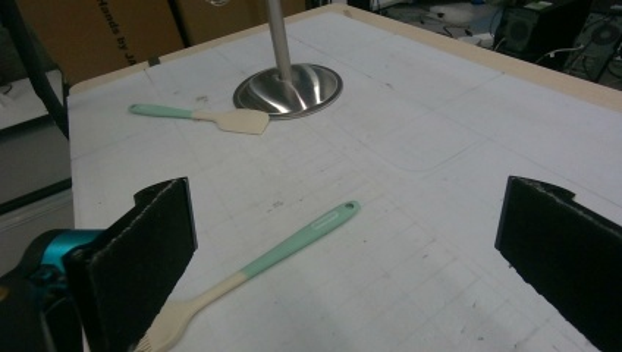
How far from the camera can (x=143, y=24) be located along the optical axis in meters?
1.520

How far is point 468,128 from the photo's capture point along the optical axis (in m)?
0.329

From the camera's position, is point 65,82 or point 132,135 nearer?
point 132,135

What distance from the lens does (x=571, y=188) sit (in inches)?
10.12

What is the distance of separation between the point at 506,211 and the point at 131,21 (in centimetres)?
182.8

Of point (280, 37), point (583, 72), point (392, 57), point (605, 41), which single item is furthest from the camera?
point (583, 72)

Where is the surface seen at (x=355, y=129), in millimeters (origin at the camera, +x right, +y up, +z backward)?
(49, 49, -348)

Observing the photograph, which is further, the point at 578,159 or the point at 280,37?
the point at 280,37

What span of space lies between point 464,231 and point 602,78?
163.9 centimetres

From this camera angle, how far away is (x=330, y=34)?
1.848ft

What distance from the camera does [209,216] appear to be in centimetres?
28.0

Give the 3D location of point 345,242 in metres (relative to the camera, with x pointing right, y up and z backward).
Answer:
(0.026, -0.052, -0.244)

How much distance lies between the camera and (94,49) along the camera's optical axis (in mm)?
1530

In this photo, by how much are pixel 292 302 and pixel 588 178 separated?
262 millimetres

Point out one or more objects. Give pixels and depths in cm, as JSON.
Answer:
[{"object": "mint-handled spatula", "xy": [213, 116], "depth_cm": 39.9}, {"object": "mint-handled pastry brush", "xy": [279, 254], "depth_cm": 23.8}, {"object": "steel utensil stand", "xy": [288, 88], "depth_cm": 41.2}]

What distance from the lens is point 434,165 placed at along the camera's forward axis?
0.969ft

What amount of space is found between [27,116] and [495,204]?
2.190m

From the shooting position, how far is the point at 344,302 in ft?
0.689
